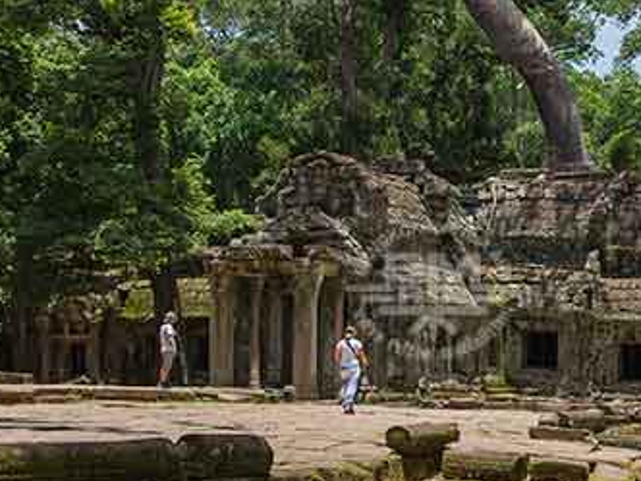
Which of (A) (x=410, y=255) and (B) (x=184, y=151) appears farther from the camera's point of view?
(B) (x=184, y=151)

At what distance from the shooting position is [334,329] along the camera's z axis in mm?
29545

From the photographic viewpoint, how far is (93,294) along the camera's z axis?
35.7 meters

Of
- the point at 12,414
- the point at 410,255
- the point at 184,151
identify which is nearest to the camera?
the point at 12,414

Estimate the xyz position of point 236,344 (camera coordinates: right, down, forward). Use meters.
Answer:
(-1.93, 2.44, 30.22)

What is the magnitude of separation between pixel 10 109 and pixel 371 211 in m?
11.1

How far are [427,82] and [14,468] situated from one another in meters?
40.2

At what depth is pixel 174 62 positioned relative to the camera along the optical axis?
42.9 meters

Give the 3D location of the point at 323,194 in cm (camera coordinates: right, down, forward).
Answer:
(10, -111, 3101)

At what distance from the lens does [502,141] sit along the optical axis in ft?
156

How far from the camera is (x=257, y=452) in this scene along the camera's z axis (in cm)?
762

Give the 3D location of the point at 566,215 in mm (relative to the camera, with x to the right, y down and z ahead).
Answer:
(6807, -697, 35085)

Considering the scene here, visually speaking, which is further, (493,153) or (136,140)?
(493,153)

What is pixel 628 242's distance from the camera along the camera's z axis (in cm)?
3457

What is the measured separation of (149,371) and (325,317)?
8.15 metres

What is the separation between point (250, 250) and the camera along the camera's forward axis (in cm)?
2855

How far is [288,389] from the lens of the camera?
87.8ft

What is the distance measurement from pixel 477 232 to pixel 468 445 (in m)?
21.6

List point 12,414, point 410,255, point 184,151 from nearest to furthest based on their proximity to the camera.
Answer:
point 12,414
point 410,255
point 184,151

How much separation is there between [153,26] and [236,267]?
698 centimetres

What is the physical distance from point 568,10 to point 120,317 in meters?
24.8

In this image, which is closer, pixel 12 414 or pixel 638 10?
pixel 12 414

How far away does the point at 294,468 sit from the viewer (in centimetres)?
839
